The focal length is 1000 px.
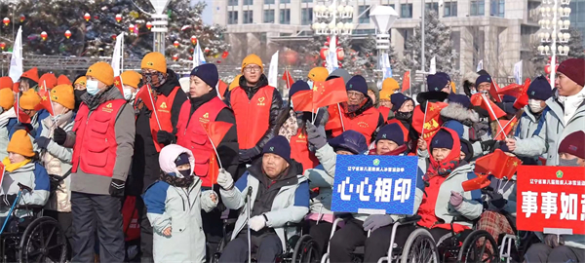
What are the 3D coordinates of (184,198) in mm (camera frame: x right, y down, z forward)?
(-931, 577, 8633)

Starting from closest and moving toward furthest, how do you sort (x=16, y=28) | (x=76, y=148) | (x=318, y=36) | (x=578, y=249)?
(x=578, y=249), (x=76, y=148), (x=16, y=28), (x=318, y=36)

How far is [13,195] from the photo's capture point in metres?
9.73

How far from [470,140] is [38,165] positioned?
4.50 metres

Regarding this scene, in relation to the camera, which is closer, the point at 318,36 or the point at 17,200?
the point at 17,200

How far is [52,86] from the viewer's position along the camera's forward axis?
13.8 metres

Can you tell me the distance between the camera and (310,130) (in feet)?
29.0

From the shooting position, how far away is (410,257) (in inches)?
319

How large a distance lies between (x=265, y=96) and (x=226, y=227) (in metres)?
1.47

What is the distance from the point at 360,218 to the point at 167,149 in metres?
1.80

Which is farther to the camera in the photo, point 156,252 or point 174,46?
point 174,46

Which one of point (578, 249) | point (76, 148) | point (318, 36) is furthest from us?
point (318, 36)

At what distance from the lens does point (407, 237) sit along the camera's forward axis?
853cm

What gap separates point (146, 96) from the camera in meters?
9.84

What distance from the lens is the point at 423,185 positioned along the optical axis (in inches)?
345

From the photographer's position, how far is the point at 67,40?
1411 inches

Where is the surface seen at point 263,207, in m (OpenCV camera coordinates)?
(-0.25, 0.67, 8.77)

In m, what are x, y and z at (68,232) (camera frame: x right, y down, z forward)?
(-2.30, 1.04, 10.25)

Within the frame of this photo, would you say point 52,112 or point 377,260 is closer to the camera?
point 377,260

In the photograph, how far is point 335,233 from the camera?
8.62 meters

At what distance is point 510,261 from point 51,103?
480 cm

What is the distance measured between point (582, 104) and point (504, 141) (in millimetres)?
855

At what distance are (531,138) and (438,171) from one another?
2.90 ft
